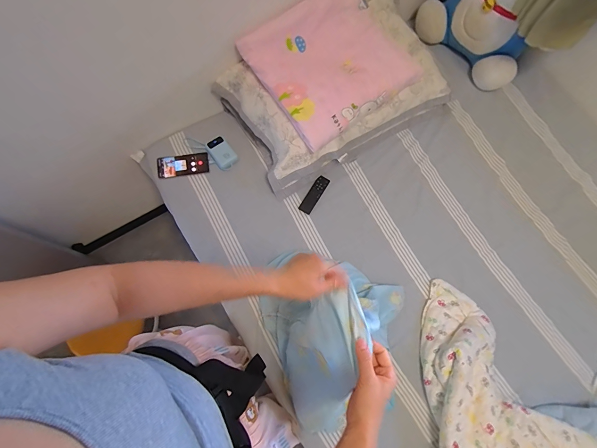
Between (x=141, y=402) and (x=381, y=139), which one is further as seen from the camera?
(x=381, y=139)

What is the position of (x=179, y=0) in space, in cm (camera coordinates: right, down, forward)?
(-21.9, -41.2, 58.5)

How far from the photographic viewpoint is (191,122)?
102.7cm

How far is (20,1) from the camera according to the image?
1.265 ft

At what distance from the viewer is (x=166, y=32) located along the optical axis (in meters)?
0.634

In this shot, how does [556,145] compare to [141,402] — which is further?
[556,145]

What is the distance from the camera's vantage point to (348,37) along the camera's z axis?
892mm

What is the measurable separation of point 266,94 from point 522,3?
775 mm

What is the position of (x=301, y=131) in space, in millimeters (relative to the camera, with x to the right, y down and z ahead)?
(7, -256, 877)

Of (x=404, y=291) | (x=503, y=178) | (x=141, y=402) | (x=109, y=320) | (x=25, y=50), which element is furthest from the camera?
(x=503, y=178)

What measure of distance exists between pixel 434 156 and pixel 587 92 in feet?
1.696

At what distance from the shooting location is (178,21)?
0.636m

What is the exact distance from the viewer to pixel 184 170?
100.1 cm

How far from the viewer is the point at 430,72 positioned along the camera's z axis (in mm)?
971

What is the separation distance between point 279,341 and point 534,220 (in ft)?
2.930

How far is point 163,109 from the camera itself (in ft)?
2.852

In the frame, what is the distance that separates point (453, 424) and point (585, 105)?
3.566 feet

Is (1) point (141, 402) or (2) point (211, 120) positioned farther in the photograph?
(2) point (211, 120)

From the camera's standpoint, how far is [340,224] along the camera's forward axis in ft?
3.331

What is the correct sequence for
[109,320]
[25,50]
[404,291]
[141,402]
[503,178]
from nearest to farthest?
1. [141,402]
2. [109,320]
3. [25,50]
4. [404,291]
5. [503,178]

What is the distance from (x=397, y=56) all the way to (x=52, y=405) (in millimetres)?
1000

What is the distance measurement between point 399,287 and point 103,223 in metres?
1.122

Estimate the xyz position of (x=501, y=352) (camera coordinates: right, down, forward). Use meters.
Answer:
(0.603, 0.382, 0.940)
